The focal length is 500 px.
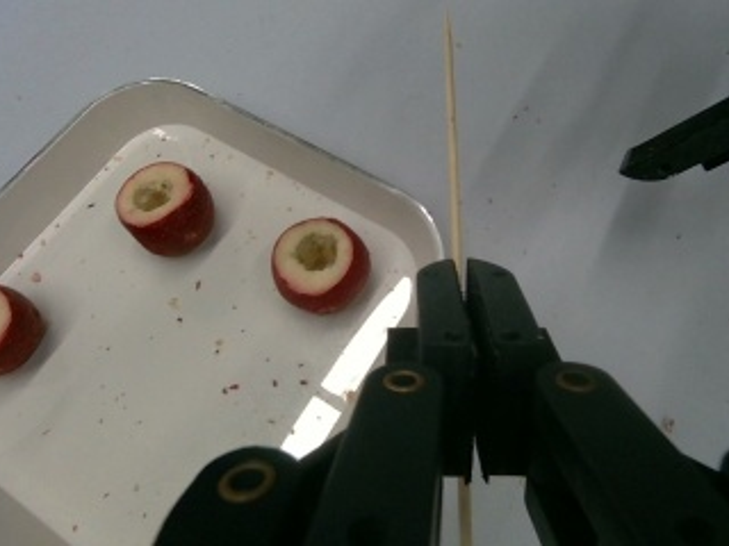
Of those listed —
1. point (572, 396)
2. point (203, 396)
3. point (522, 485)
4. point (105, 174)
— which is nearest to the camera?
point (572, 396)

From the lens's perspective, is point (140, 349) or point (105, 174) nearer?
point (140, 349)

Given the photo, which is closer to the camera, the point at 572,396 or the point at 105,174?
the point at 572,396

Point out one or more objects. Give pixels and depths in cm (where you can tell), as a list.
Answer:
- white tray (153, 87): 19.5 cm
- thin wooden skewer (452, 137)

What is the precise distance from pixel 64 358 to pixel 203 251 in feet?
0.186

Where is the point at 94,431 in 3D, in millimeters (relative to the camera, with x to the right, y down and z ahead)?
(-85, 50, 164)

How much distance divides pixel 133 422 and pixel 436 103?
0.159 metres

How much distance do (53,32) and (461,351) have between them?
25.8cm

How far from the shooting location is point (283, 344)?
0.166m

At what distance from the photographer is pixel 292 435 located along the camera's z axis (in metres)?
0.155

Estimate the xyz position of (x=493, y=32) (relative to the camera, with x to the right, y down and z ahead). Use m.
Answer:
(0.056, -0.104, 0.209)

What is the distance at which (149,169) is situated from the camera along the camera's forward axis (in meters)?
0.176

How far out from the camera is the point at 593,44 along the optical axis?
7.88 inches

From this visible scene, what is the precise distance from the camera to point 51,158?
7.44 inches

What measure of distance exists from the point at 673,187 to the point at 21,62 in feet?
0.916

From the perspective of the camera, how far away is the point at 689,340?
0.496 feet

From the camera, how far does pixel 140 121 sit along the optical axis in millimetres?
204

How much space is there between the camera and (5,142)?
217 mm
